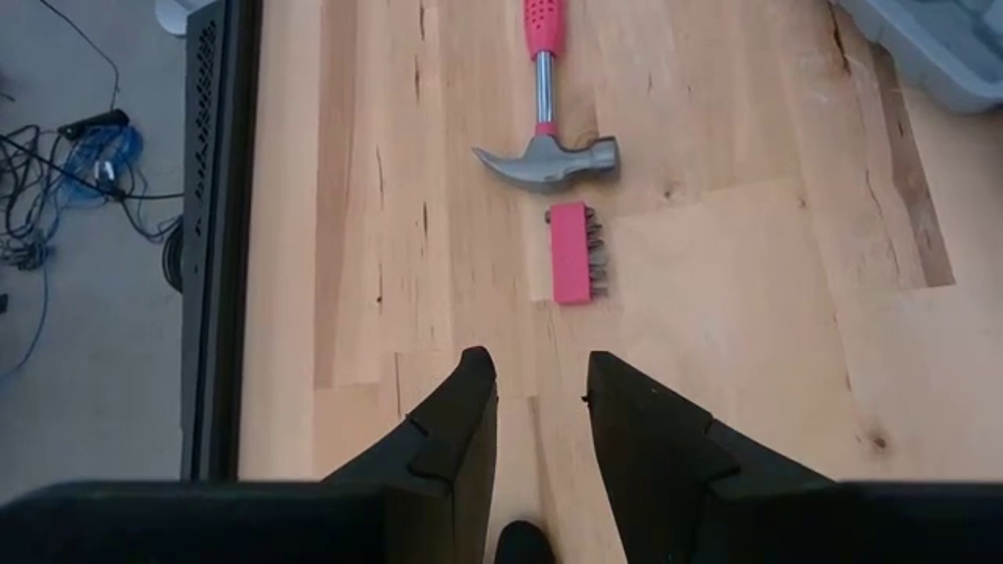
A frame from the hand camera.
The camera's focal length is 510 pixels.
<question>I need the width of the red bit holder at [575, 259].</question>
<answer>2.4cm.</answer>
<question>I'd like the distance from the camera to the pink-handled hammer at [544, 171].</question>
<answer>25.2cm.</answer>
<question>I want to know how far the red bit holder at [575, 259] is from the camera.</question>
<answer>24.6cm.</answer>
<question>Quick question, how long is the red bit holder at [575, 259]?</question>
<answer>5.0cm.</answer>
